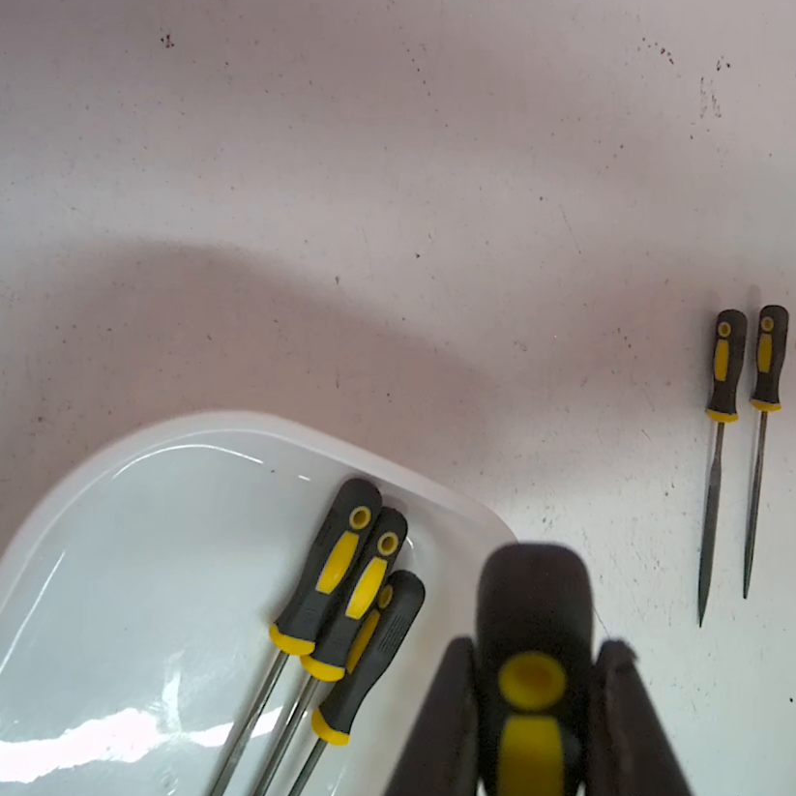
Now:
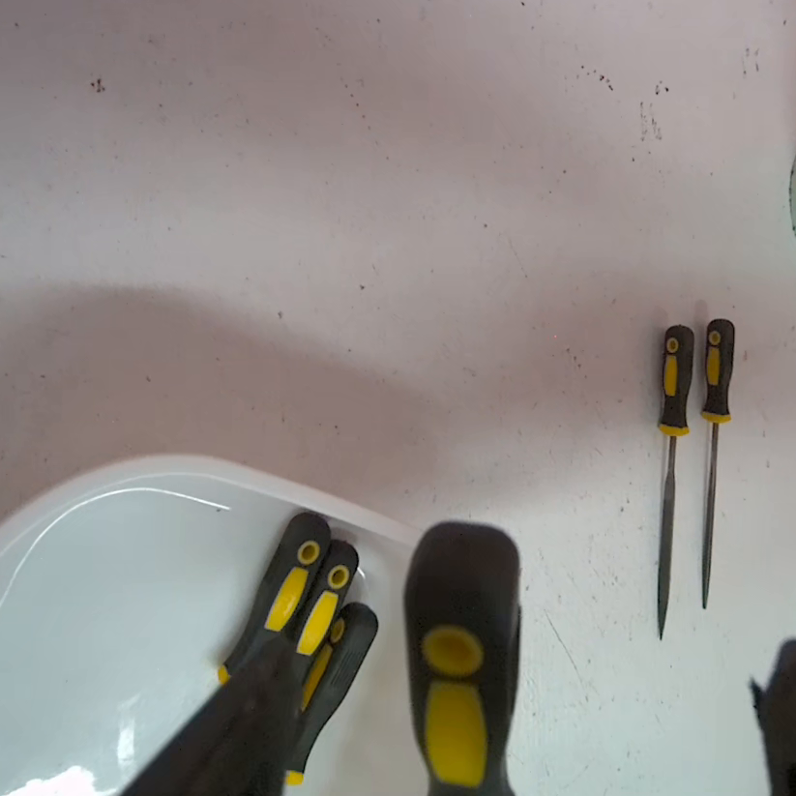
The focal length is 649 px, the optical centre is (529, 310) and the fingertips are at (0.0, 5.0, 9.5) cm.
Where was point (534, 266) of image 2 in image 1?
[588, 242]
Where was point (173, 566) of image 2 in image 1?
[228, 523]
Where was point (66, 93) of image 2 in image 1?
[135, 47]
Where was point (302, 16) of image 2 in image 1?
out of view
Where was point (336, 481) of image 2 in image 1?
[388, 447]
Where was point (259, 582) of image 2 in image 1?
[310, 544]
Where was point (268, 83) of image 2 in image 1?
[331, 45]
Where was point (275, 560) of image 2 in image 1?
[326, 523]
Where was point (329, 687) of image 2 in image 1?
[375, 651]
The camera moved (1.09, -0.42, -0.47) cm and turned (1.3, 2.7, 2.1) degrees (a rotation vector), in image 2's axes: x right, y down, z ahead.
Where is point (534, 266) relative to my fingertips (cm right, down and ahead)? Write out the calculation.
Match in image 1: (588, 242)
Lens distortion: small
Without the rotation = (588, 242) rotated by (-1.3, -2.7, -2.1) degrees = (555, 255)
Parallax in x = 555 - 534 = 21 px
Pixels from centre = 555 - 529 = 26 px
Depth = (focal length * move right - pixels from centre * move ahead) / parallax = (649 * 1.09 - 26 * (-0.47)) / 21 = (707.41 - (-12.22)) / 21 = 719.63 / 21 = 34.3 cm
Right of the camera = (x - centre x) * depth / focal length = (534 - 529) * 34.3 / 649 = 0.3 cm
Down from the camera = (y - centre y) * depth / focal length = (266 - 310) * 34.3 / 649 = -2.3 cm
From the fingertips = (right, down, depth) - fingertips = (0.3, -2.3, 34.3) - (0.0, 5.0, 9.5) = (0.3, -7.3, 24.8) cm
Between the fingers? no
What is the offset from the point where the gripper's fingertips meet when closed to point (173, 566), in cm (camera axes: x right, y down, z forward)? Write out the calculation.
Match in image 1: (228, 523)
Lens distortion: small
Without the rotation = (228, 523) rotated by (-1.3, -2.7, -2.1) degrees = (196, 556)
Parallax in x = 196 - 173 = 23 px
Pixels from centre = 196 - 529 = -333 px
Depth = (focal length * move right - pixels from centre * move ahead) / parallax = (649 * 1.09 - (-333) * (-0.47)) / 23 = (707.41 - 156.51) / 23 = 550.9 / 23 = 24.0 cm
Right of the camera ≈ -13.2 cm
Down from the camera ≈ 8.8 cm
From the fingertips = (right, down, depth) - fingertips = (-13.2, 8.8, 24.0) - (0.0, 5.0, 9.5) = (-13.2, 3.8, 14.5) cm
Between the fingers? no
